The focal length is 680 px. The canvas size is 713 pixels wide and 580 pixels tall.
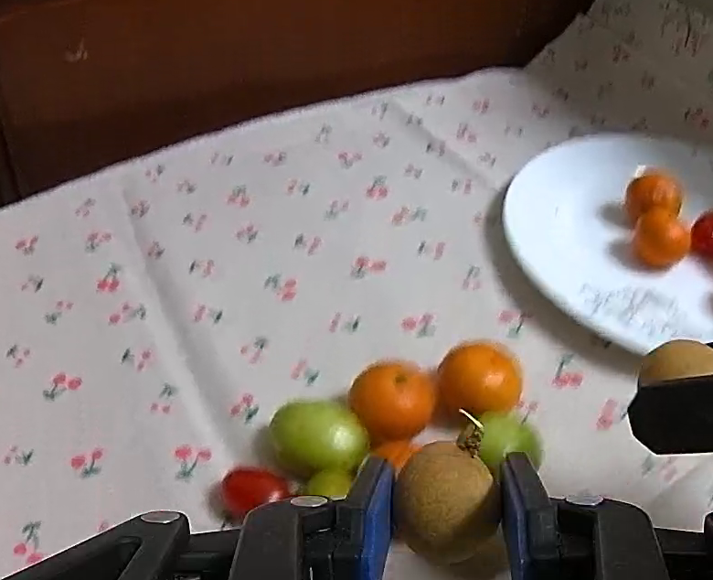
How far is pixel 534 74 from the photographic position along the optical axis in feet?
1.577

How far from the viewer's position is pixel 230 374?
276 mm

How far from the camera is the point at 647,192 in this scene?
33.0cm

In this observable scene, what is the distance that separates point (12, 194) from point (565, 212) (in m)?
0.357

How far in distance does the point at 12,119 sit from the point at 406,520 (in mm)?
377

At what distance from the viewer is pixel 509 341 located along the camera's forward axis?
289mm

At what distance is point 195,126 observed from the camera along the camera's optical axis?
0.444 m

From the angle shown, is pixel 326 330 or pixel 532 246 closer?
pixel 326 330

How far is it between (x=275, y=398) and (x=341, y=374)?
29 millimetres

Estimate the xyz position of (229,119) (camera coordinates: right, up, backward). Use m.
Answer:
(-0.088, 0.115, -0.450)

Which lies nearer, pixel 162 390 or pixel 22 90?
pixel 162 390

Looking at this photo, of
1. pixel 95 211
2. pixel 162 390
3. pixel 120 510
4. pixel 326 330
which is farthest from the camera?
pixel 95 211

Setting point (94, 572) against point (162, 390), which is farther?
point (162, 390)

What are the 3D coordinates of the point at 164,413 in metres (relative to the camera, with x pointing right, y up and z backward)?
(-0.077, -0.048, -0.262)

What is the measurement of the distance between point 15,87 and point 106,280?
0.164m

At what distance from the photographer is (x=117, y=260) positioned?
13.04 inches

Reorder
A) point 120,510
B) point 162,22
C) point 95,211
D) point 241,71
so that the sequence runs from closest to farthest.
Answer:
point 120,510, point 95,211, point 162,22, point 241,71

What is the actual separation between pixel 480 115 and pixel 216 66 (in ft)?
0.584

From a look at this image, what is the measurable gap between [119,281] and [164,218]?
0.165 feet

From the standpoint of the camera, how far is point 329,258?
0.331m

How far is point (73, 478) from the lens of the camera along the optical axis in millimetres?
238

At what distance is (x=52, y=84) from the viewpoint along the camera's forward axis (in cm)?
38.8

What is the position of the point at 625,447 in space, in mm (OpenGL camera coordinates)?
(103, -61, -243)
